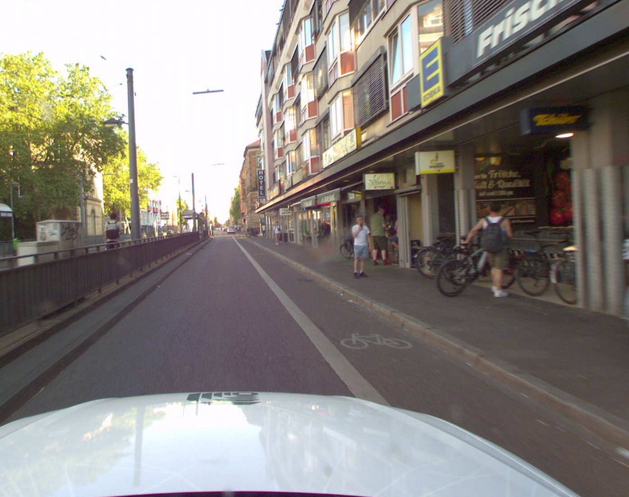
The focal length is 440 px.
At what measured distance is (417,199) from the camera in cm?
1378

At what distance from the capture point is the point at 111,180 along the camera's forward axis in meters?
64.8

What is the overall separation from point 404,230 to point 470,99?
6.50 metres

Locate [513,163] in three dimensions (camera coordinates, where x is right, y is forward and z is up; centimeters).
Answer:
(486, 1242, 217)

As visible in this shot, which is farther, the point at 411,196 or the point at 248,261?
the point at 248,261

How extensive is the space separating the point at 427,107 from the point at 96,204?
60.0 metres

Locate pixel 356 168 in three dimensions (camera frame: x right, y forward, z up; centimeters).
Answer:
(120, 1434, 252)

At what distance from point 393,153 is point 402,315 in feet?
24.3

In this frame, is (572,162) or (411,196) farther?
(411,196)

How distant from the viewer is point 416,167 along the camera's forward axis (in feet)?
33.9

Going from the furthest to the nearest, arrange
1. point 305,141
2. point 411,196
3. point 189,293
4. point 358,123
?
point 305,141
point 358,123
point 411,196
point 189,293

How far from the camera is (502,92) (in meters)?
7.25

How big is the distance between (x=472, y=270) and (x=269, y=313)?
13.3 ft

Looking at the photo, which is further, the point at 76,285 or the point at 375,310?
the point at 375,310

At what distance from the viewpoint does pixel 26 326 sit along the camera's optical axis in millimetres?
4966

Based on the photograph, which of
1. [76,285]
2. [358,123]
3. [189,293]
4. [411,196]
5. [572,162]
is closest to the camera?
[76,285]

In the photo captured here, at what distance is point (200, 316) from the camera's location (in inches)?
286

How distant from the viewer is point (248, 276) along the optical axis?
13158mm

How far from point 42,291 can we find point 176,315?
2.49m

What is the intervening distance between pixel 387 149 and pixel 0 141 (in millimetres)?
34881

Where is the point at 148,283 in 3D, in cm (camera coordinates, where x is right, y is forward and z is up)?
(-413, 1024, -87)

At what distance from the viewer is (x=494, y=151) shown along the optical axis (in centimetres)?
1234

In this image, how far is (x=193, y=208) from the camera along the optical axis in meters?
40.8
